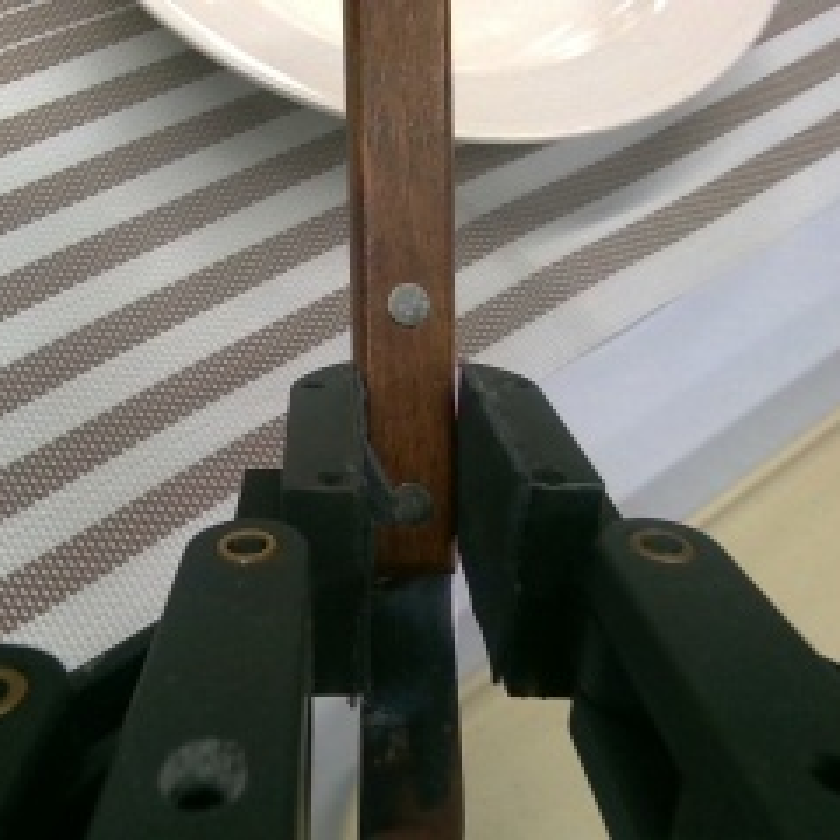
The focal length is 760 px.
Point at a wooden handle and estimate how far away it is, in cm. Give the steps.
Position in the image: (397, 229)
Opposite edges: (353, 289), (451, 287)
Apparent span = √((451 − 353)² + (289 − 287)²) = 98 px
Actual span ≈ 1.3 cm
Depth = focal length × actual span / apparent span = 760 × 1.3 / 98 = 10.1 cm
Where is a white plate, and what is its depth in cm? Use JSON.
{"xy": [565, 64], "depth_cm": 21.0}
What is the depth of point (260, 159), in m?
0.213
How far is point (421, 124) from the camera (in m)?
0.098
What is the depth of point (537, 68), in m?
0.208
